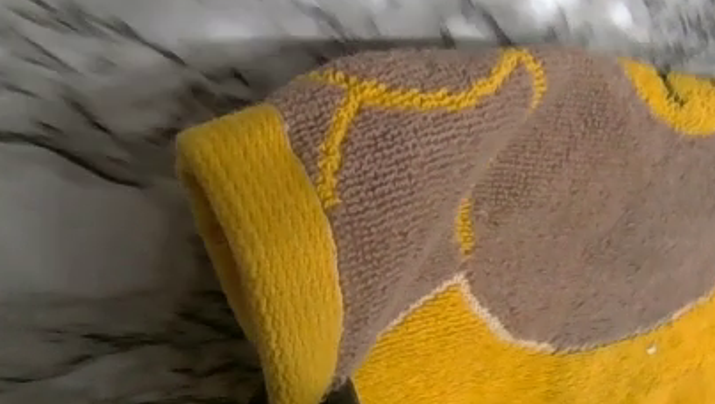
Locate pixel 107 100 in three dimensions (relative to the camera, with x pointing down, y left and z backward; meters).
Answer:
(-0.017, 0.043, -0.135)

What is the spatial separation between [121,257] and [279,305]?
4.0 centimetres

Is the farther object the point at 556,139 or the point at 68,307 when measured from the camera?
the point at 556,139

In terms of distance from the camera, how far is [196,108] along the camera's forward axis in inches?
5.64

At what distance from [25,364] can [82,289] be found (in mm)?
18

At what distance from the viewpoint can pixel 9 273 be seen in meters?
0.13

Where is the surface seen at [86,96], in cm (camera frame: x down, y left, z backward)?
(-1.8, 4.6, -13.3)

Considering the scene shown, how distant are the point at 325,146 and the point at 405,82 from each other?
0.87 inches

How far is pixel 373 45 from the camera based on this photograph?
0.16m

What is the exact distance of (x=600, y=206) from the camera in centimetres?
18.8

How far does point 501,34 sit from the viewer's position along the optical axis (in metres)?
0.17

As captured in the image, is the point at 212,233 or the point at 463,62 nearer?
the point at 212,233

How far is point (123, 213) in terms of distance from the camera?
0.464 feet

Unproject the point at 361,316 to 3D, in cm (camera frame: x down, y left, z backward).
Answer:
(2.1, -0.1, -13.8)

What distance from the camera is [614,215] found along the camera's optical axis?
192mm

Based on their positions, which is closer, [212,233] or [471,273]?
[212,233]

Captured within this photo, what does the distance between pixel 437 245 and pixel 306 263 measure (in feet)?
0.14

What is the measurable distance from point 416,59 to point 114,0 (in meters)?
0.06

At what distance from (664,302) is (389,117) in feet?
0.40

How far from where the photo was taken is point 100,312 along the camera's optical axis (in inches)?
5.70

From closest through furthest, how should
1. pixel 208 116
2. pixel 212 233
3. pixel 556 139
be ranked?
pixel 212 233
pixel 208 116
pixel 556 139

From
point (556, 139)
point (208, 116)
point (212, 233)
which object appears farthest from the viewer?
point (556, 139)

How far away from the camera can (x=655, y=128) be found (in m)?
0.19
